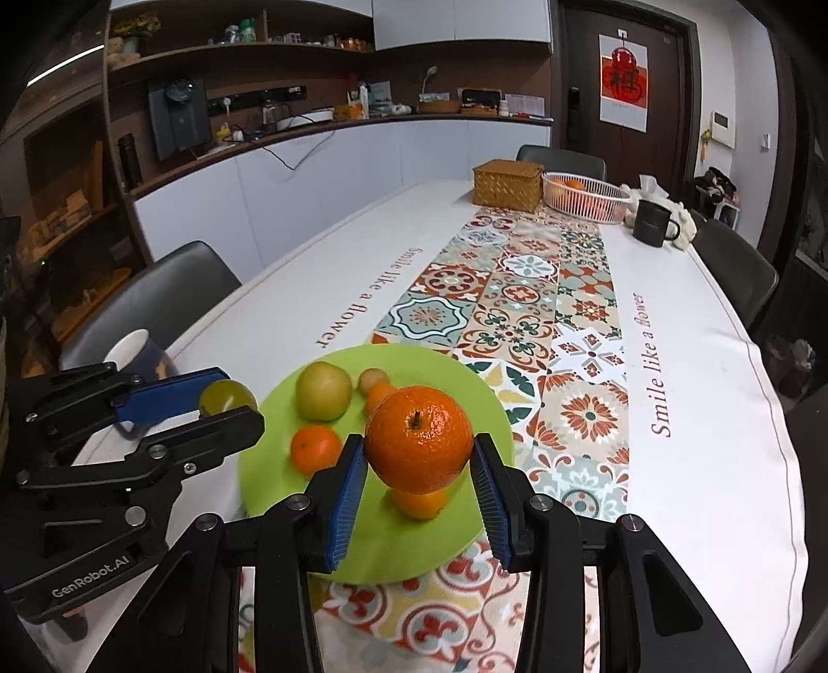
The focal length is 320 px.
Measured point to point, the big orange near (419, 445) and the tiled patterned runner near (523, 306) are 324mm apart.
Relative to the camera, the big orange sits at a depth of 102mm.
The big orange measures 38mm across.
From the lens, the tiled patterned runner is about 383mm away.
